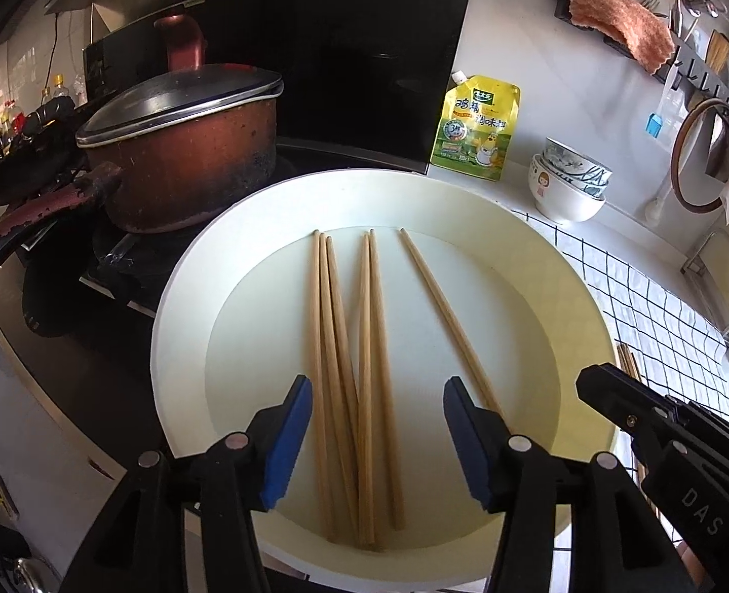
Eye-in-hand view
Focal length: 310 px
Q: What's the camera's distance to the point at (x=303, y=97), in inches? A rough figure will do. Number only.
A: 16
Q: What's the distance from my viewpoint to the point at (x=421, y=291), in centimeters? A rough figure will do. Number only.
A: 25
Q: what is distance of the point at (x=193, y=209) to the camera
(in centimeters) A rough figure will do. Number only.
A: 20
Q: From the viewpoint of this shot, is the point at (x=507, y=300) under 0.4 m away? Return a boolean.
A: True
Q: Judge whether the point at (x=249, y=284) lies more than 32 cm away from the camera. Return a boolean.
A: False
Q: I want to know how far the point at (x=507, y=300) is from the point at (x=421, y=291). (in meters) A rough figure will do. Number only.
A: 0.08
